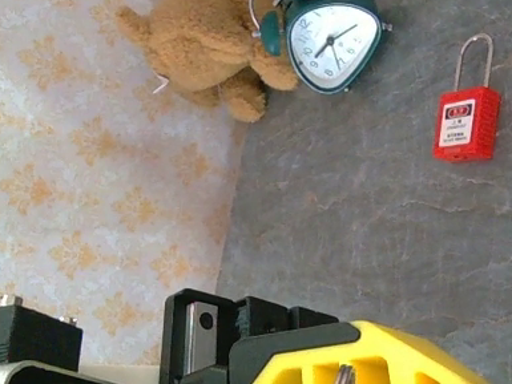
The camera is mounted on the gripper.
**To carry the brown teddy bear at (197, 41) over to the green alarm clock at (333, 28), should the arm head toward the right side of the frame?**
yes

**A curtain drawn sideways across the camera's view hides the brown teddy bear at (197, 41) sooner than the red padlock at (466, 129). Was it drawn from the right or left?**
left

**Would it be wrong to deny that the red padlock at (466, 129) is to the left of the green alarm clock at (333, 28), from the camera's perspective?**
no

